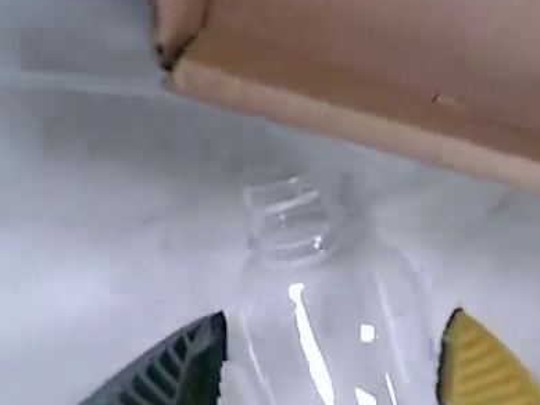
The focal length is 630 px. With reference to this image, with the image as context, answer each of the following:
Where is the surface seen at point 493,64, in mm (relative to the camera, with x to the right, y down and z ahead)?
(46, -29, 132)

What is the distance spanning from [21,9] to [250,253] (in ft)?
0.226

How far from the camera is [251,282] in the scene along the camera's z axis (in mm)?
145

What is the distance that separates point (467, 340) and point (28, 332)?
97 millimetres

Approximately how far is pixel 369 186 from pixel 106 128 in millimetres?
59

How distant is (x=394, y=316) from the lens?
0.489 feet

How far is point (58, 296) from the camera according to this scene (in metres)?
0.143

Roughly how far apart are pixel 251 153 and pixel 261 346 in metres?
0.047

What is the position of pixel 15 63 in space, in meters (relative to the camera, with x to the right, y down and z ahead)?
(-0.051, -0.028, 0.128)

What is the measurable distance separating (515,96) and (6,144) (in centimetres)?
10.8

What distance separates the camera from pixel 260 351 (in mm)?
150

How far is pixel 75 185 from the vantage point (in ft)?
0.446

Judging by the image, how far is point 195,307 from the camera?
0.478 ft

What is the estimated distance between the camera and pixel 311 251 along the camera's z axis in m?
0.143

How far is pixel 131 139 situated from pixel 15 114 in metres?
0.024

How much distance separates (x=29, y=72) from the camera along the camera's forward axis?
12.9 cm

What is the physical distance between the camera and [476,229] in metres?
0.145

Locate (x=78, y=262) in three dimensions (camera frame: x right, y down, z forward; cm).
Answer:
(-4.3, 1.4, 14.1)
